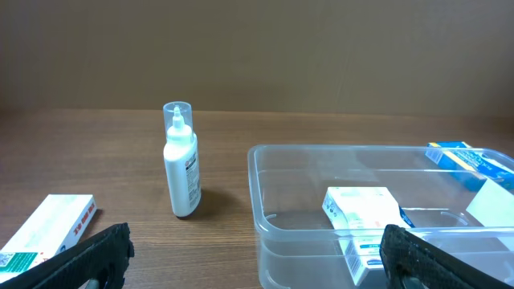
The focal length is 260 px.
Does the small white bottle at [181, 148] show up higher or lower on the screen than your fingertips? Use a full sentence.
In the shot, the small white bottle at [181, 148] appears higher than the fingertips.
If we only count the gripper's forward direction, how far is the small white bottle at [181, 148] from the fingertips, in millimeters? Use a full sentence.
Depth-wise, along the approach, the small white bottle at [181, 148] lies in front of the fingers by 184 millimeters.
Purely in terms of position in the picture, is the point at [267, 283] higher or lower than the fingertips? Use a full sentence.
In the picture, the point at [267, 283] appears lower than the fingertips.
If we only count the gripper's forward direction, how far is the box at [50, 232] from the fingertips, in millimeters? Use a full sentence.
Depth-wise, along the approach, the box at [50, 232] lies in front of the fingers by 129 millimeters.
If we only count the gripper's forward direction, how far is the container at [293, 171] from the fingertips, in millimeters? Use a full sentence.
Depth-wise, along the approach, the container at [293, 171] lies in front of the fingers by 198 millimeters.
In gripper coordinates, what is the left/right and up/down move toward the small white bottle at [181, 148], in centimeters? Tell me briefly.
The gripper should go 8.4 centimeters left and 5.7 centimeters down.
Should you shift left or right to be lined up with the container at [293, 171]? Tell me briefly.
The container at [293, 171] is positioned to the gripper's right.
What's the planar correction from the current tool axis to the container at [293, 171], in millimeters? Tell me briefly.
You'd move 43 millimeters right and 95 millimeters down.
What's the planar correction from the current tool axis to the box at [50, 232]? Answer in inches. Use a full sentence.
It's 8.5 inches left and 5.0 inches down in the gripper's frame.
